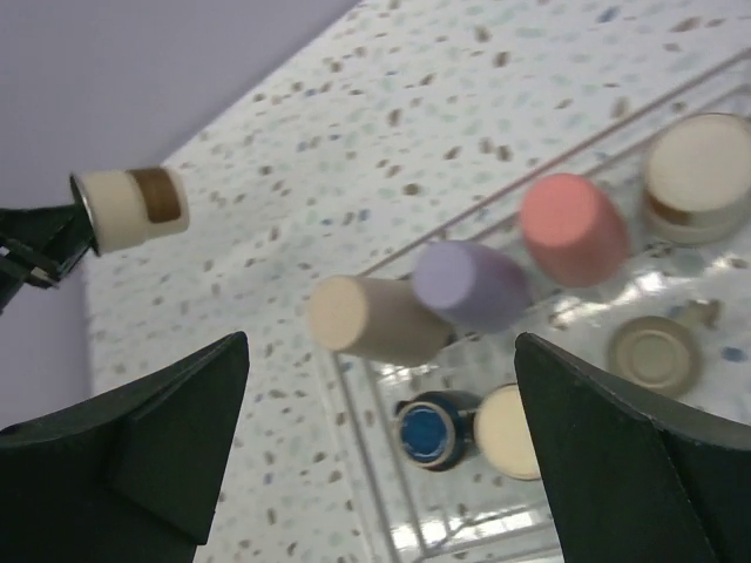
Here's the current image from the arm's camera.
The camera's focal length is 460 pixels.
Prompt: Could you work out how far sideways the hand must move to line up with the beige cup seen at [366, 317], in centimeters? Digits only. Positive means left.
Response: 1.3

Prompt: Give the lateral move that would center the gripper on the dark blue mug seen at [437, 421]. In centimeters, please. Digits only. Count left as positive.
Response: -4.2

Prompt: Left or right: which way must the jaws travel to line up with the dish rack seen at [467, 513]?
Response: right

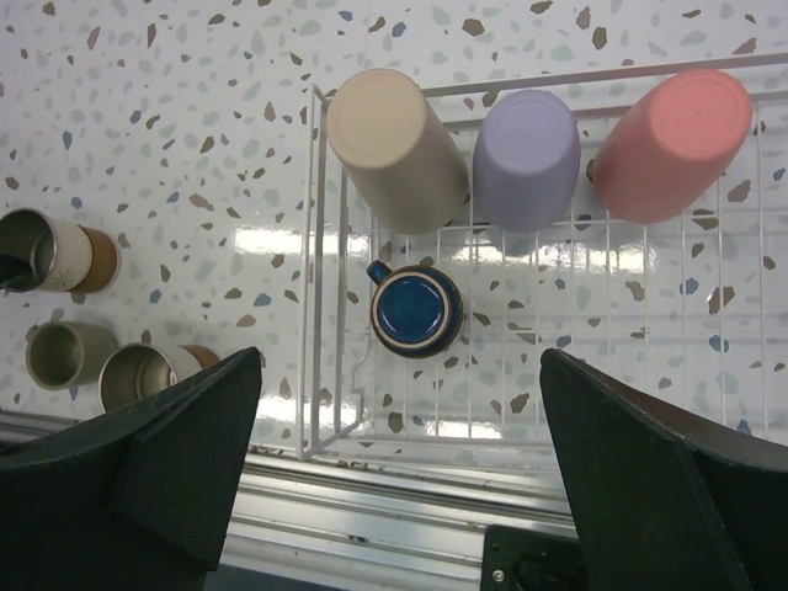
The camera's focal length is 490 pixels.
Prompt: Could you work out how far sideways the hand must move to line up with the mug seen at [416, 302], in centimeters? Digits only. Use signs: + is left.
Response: -1.0

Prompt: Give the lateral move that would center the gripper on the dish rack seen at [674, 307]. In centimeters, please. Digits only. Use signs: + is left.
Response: -22.5

